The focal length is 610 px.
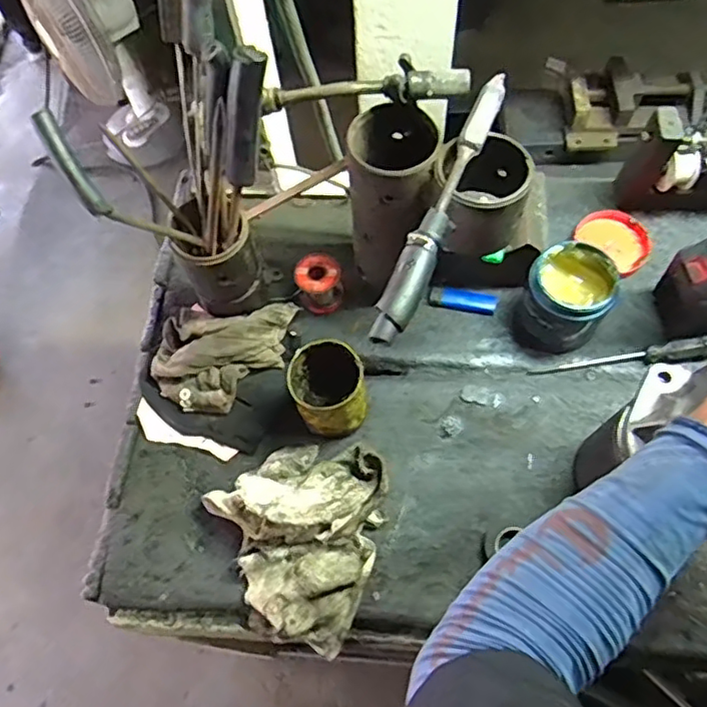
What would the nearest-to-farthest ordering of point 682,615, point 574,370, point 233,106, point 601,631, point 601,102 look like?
point 601,631 → point 233,106 → point 682,615 → point 574,370 → point 601,102

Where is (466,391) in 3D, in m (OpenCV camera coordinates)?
(0.131, 0.044, 0.712)

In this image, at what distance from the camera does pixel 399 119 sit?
0.615 m

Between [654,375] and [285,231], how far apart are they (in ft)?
1.599

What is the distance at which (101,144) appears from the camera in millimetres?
2247

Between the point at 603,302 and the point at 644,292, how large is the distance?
14.6cm

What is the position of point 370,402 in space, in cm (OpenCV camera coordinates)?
(1.9, 5.7, 71.9)

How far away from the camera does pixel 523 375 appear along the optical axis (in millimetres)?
723

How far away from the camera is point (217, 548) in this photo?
0.664m

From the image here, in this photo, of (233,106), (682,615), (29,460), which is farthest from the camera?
(29,460)

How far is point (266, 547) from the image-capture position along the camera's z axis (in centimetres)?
62.8

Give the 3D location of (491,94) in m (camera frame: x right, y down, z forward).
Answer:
(0.126, -0.238, 0.562)

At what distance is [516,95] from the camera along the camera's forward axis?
1.182 metres

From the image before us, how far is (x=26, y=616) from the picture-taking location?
4.757 feet

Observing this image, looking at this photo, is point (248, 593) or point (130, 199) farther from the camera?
point (130, 199)

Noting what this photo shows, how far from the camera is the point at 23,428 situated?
166.9 centimetres

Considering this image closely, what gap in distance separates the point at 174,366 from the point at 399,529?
12.33 inches

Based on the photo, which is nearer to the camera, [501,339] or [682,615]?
[682,615]

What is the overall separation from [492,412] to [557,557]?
0.365m

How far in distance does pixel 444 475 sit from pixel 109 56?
1.762 m

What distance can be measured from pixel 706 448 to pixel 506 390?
38.2cm

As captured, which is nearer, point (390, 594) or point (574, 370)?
point (390, 594)

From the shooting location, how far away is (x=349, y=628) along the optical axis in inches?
24.48
